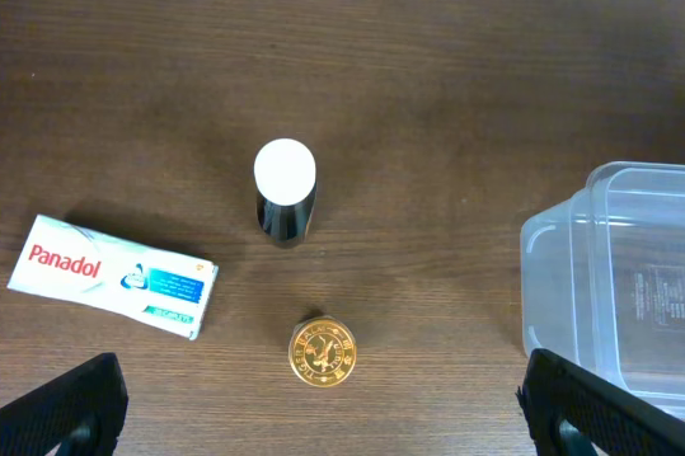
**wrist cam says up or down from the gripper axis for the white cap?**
up

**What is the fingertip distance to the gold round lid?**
about 152 millimetres

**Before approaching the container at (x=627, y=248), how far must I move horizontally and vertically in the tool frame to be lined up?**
right by 237 millimetres / down by 84 millimetres

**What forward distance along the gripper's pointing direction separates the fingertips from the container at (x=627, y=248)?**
about 213 millimetres

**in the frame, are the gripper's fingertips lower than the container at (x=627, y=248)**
yes

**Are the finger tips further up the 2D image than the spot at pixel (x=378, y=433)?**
yes

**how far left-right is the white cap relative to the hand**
left by 20 millimetres

